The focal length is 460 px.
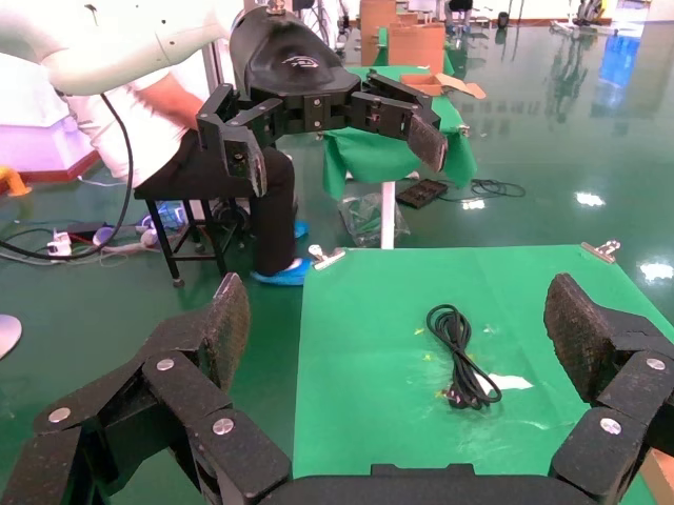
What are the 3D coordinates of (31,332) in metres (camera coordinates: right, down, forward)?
(-0.954, 0.253, 1.483)

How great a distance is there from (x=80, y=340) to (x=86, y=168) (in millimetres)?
1376

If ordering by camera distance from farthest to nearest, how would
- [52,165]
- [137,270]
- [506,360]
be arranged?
[52,165]
[137,270]
[506,360]

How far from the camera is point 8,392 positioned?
129.3 centimetres

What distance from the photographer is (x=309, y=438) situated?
0.484m

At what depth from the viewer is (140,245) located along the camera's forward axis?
1822 millimetres

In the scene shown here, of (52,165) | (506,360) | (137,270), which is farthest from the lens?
(52,165)

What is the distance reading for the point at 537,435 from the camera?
0.472 metres

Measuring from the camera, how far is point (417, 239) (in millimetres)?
1812

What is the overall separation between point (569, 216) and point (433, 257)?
139.9cm

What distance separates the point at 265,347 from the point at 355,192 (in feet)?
3.334

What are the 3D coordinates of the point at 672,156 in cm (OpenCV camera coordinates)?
(174.9, -50.4, 227.8)

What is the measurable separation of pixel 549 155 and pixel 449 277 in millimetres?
1986

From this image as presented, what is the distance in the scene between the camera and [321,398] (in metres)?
0.528

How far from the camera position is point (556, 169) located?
222.2 centimetres

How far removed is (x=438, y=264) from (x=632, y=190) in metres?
1.772

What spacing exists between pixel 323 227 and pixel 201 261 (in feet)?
1.736

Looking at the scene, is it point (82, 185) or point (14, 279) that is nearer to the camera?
point (14, 279)

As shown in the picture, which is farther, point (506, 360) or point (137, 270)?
point (137, 270)

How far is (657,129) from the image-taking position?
255.8 centimetres

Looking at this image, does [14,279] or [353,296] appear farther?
[14,279]

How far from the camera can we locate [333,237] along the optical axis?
1909 mm

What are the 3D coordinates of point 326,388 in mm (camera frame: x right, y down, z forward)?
(-11, 160, 539)
